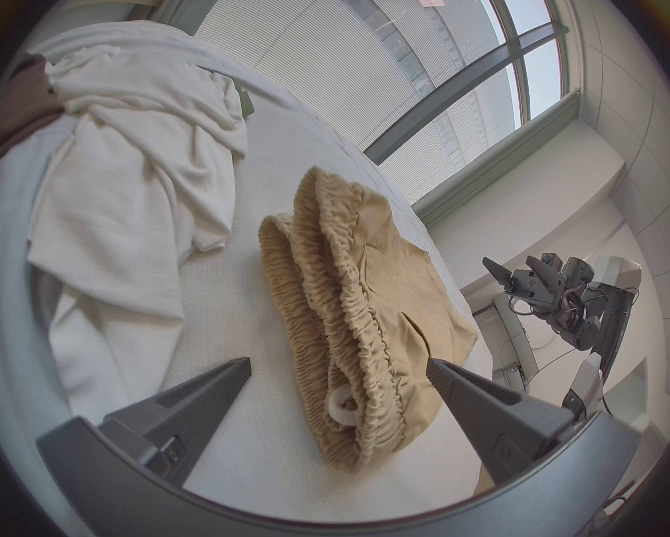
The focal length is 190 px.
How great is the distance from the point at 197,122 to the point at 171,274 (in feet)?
0.34

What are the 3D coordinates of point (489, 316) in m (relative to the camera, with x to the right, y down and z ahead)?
(1.843, 0.571, 1.821)

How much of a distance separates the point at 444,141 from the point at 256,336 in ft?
5.88

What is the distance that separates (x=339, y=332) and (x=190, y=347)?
0.07 metres

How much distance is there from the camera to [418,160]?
1340mm

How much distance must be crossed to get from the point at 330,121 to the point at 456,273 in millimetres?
1756

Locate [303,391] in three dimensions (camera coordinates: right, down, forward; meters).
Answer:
(-0.017, 0.066, 0.090)

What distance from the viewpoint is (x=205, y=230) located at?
0.09 meters

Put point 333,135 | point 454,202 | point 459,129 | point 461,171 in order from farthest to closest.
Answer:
point 454,202, point 461,171, point 459,129, point 333,135

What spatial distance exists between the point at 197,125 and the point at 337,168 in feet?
1.05

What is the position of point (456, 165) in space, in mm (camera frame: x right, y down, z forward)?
(1128, -956, 1432)

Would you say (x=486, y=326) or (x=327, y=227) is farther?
(x=486, y=326)

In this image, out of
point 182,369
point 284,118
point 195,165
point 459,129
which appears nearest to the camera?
point 182,369

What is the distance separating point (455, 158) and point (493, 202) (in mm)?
634

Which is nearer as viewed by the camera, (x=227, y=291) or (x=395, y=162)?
(x=227, y=291)

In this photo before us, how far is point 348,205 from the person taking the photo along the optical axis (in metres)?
0.10

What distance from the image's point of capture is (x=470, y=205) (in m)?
1.67

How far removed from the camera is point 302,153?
10.93 inches

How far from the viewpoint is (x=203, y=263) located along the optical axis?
9.2 centimetres

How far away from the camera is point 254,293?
107mm

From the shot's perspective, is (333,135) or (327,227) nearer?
(327,227)

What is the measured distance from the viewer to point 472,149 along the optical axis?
1.30m

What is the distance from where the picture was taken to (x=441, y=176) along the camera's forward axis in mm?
1516
